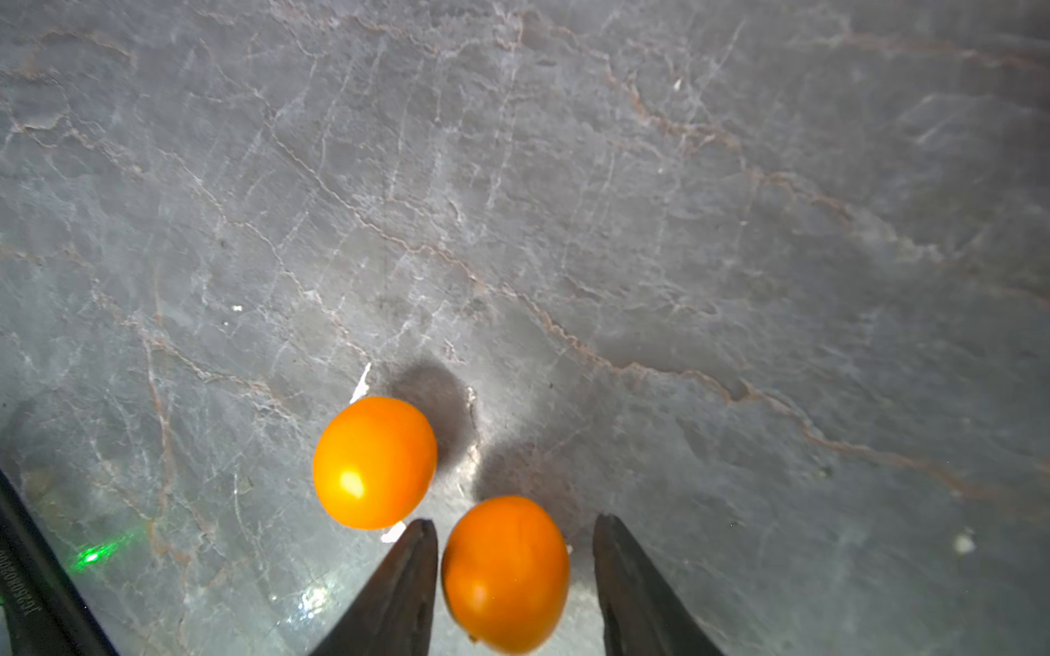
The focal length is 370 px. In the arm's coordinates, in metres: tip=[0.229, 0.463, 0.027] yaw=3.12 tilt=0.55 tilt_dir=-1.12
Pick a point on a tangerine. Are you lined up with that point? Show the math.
Tangerine: pixel (505, 574)
Spot straight below the gripper: (516, 537)
Error right in the image ≈ 0.001 m
Error up in the image ≈ -0.002 m
Image right, in the arm's axes = (cos(yaw), sin(yaw)) = (cos(3.12), sin(3.12)) = (-1.000, 0.022)
Image up, in the arm's axes = (-sin(yaw), cos(yaw)) = (-0.022, -1.000)
Move = error right * image right + error up * image up = 0.001 * (-1.000, 0.022) + (-0.002) * (-0.022, -1.000) = (-0.001, 0.002) m
Goal = tip + move = (0.229, 0.463) + (-0.001, 0.002) = (0.228, 0.465) m
Length of the move = sqrt((-0.001)^2 + 0.002^2) = 0.002 m
Lined up (within 0.02 m)? 0.002 < 0.02, so yes
